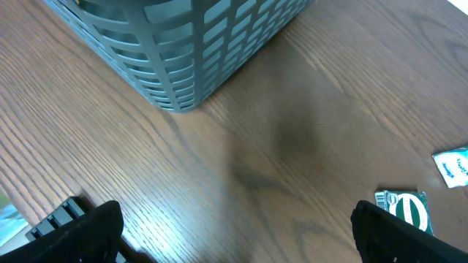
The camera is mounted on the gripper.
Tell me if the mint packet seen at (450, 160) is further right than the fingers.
yes
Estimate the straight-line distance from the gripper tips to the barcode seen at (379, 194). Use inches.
I'd put it at 12.8 inches.
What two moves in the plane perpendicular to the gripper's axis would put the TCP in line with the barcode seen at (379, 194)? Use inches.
You'd move 8.1 inches right and 6.2 inches down.
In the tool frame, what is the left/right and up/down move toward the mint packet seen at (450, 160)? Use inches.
You'd move 12.9 inches right and 4.9 inches down.
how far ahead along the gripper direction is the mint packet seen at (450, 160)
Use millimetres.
232 millimetres forward.
